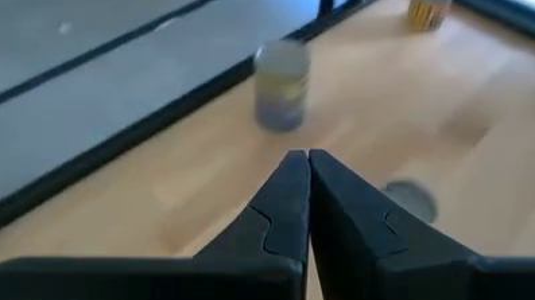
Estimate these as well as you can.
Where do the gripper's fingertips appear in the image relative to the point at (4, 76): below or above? below
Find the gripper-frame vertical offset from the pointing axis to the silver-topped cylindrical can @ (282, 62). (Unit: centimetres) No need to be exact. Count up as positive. -9
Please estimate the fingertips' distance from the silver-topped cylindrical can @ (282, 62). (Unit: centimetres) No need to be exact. 41
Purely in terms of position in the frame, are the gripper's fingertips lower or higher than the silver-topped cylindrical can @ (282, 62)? lower
